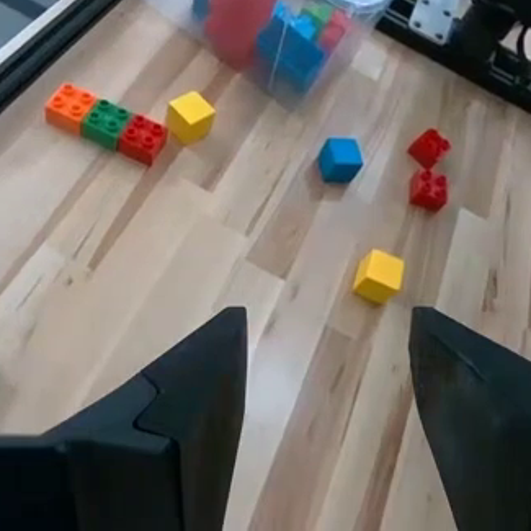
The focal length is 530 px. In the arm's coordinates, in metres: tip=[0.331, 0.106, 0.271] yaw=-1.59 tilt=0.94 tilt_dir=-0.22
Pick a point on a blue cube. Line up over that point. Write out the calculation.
Blue cube: at (339, 156)
Going straight down, the gripper lands at: (187, 495)
Gap right in the image ≈ 0.107 m
Gap up in the image ≈ 0.285 m
Image right, in the arm's axes = (cos(yaw), sin(yaw)) = (cos(-1.59), sin(-1.59)) = (-0.019, -1.000)
Image up, in the arm's axes = (-sin(yaw), cos(yaw)) = (1.000, -0.019)
Move = gap right × image right + gap up × image up = 0.107 × (-0.019, -1.000) + 0.285 × (1.000, -0.019) = (0.283, -0.112) m
Goal = tip + move = (0.331, 0.106) + (0.283, -0.112) = (0.614, -0.006) m
Length of the move = √(0.283² + (-0.112)²) = 0.304 m
Lined up before the move (within 0.02 m)? 0.304 ≥ 0.02, so no
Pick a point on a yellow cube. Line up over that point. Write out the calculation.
Yellow cube: at (378, 275)
Going straight down, the gripper lands at: (187, 495)
Gap right in the image ≈ 0.137 m
Gap up in the image ≈ 0.168 m
Image right, in the arm's axes = (cos(yaw), sin(yaw)) = (cos(-1.59), sin(-1.59)) = (-0.019, -1.000)
Image up, in the arm's axes = (-sin(yaw), cos(yaw)) = (1.000, -0.019)
Move = gap right × image right + gap up × image up = 0.137 × (-0.019, -1.000) + 0.168 × (1.000, -0.019) = (0.165, -0.140) m
Goal = tip + move = (0.331, 0.106) + (0.165, -0.140) = (0.496, -0.034) m
Length of the move = √(0.165² + (-0.140)²) = 0.216 m
Lined up before the move (within 0.02 m)? 0.216 ≥ 0.02, so no
